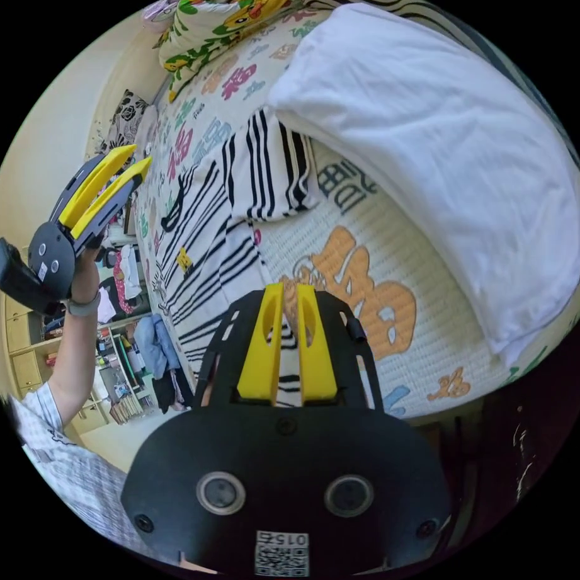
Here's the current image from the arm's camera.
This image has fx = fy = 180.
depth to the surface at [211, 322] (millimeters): 421
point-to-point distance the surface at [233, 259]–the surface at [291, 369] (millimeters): 221
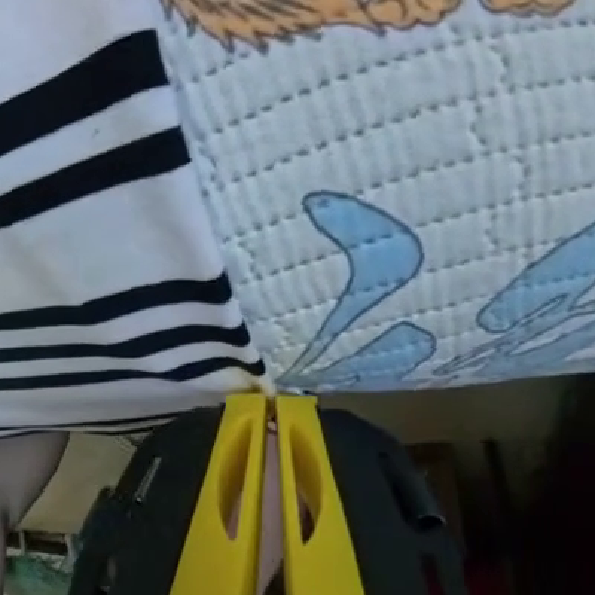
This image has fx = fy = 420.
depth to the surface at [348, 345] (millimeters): 140
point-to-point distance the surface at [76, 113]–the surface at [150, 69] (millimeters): 24
